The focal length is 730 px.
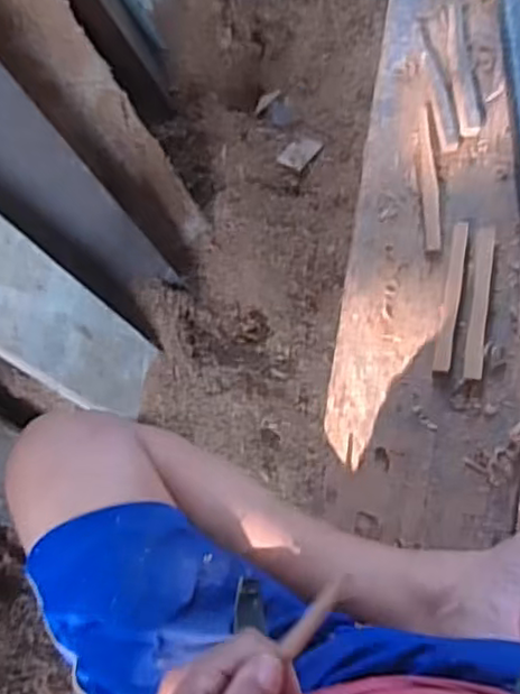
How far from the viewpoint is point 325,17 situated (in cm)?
132.4

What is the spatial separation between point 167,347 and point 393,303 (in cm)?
48.2

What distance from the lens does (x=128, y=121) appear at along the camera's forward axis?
101.2 centimetres

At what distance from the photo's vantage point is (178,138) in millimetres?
1231

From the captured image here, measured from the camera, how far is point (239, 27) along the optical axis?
126.7 cm

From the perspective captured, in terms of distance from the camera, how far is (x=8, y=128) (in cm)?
83.4

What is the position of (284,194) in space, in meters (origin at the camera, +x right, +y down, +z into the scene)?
(0.039, -0.243, 1.225)

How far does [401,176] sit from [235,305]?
1.761ft

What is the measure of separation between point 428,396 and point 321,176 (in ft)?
2.17

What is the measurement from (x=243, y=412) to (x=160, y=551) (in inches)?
21.13

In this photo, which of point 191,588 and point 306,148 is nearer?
point 191,588

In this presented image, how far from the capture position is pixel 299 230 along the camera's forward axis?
118.3 cm

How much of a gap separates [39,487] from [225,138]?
828mm

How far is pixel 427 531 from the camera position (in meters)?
0.63

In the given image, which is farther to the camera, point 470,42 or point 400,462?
point 470,42

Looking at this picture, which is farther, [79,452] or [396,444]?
[396,444]

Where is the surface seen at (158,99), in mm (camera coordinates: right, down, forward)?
(-161, -387, 1206)

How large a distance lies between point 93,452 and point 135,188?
582 mm

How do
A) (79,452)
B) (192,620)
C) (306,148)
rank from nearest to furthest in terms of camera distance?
(192,620), (79,452), (306,148)

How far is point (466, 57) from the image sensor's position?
71.8 centimetres

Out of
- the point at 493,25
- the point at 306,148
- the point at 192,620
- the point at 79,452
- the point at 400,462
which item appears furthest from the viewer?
the point at 306,148

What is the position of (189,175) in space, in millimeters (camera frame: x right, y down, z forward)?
(-118, -283, 1267)

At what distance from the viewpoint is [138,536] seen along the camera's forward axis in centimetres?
54.5
